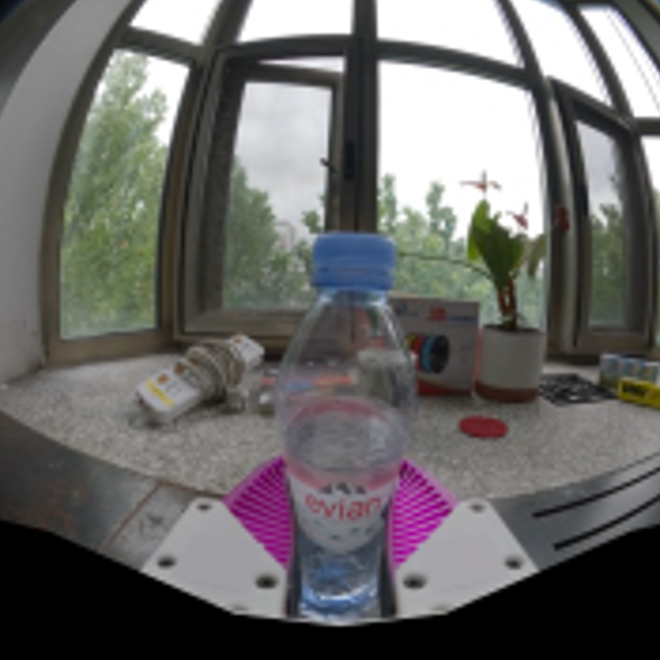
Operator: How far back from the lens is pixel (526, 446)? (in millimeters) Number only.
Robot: 421
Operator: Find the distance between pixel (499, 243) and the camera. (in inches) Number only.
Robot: 23.3
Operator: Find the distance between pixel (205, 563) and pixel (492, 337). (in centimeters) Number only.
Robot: 68.4
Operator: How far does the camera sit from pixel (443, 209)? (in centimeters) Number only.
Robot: 98.1
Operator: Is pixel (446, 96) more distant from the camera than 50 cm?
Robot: yes
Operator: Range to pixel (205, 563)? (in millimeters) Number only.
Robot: 66
